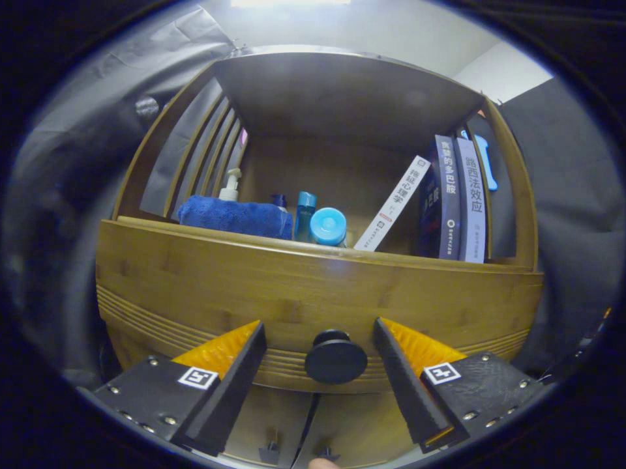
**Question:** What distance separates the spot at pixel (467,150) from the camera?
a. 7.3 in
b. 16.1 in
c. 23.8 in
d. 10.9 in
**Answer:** d

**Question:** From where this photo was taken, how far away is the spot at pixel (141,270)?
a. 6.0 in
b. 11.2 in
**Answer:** a

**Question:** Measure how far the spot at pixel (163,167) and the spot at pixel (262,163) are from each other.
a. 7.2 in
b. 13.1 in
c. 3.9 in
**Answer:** b

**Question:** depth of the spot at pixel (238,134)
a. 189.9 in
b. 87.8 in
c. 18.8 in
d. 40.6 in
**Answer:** c

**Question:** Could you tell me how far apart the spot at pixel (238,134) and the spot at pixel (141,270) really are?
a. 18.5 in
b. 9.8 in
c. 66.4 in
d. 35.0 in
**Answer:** a

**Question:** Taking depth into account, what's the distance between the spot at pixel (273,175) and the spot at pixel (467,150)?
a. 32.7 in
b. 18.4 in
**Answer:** b

